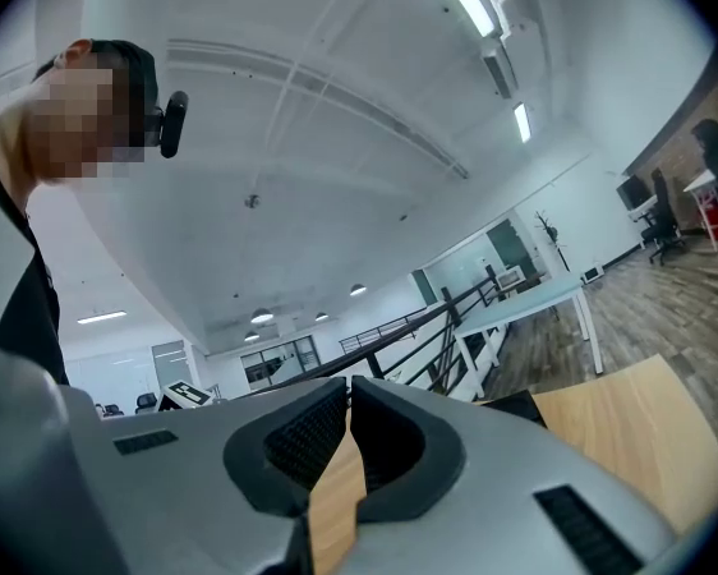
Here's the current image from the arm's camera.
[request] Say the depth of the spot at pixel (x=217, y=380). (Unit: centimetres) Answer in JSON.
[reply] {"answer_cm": 573}
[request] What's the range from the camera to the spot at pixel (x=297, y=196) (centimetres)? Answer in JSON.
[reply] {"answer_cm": 302}
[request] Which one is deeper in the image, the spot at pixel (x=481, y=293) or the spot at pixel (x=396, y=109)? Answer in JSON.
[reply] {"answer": "spot at pixel (x=481, y=293)"}
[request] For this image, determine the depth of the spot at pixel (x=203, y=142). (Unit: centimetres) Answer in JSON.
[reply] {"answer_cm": 148}
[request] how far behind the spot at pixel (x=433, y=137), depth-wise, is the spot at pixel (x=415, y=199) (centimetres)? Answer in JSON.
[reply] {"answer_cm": 192}
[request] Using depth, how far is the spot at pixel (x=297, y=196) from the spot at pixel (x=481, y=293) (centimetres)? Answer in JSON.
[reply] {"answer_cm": 367}
